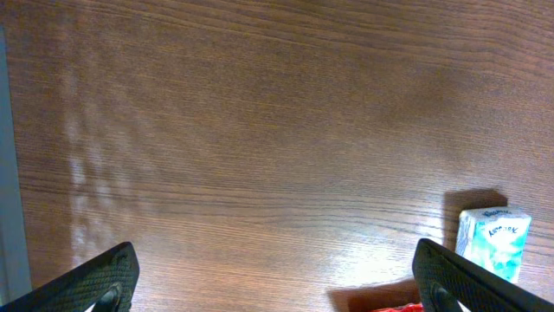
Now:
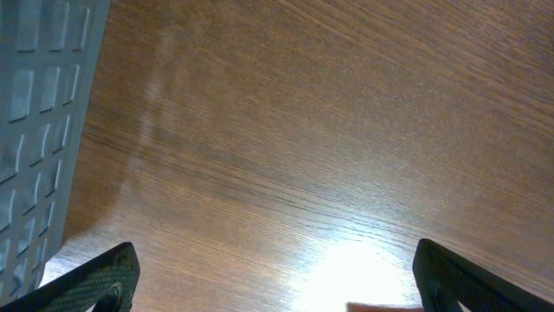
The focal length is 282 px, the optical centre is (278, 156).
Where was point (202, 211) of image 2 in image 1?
[152, 233]
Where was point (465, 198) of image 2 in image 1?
[406, 155]
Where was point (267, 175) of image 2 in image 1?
[200, 182]
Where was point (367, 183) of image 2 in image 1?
[300, 166]
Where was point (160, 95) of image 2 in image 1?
[78, 133]
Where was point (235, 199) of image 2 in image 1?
[178, 213]
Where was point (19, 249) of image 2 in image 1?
out of view
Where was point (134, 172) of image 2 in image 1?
[78, 211]
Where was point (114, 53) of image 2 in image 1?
[25, 105]
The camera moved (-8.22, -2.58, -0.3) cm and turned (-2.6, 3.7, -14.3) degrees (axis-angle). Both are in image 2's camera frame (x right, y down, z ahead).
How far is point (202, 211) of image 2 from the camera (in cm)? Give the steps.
In image 1: (152, 233)
Lens distortion: small
Without the rotation = (152, 233) rotated by (2.6, -3.7, 14.3) degrees = (117, 185)
Disparity in x = 117 - 202 = -85 px
Pixels from centre = 117 - 278 = -161 px
Depth = (focal length * move right - pixels from centre * move ahead) / disparity = (282 * (-8.22) - (-161) * (-0.3)) / (-85) = (-2318.04 - 48.3) / (-85) = -2366.34 / (-85) = 27.8 cm
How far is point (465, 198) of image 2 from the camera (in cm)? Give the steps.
In image 1: (406, 155)
Lens distortion: small
Without the rotation = (406, 155) rotated by (2.6, -3.7, 14.3) degrees = (383, 171)
Disparity in x = 383 - 465 = -82 px
Pixels from centre = 383 - 278 = 105 px
Depth = (focal length * move right - pixels from centre * move ahead) / disparity = (282 * (-8.22) - 105 * (-0.3)) / (-82) = (-2318.04 - (-31.5)) / (-82) = -2286.54 / (-82) = 27.9 cm
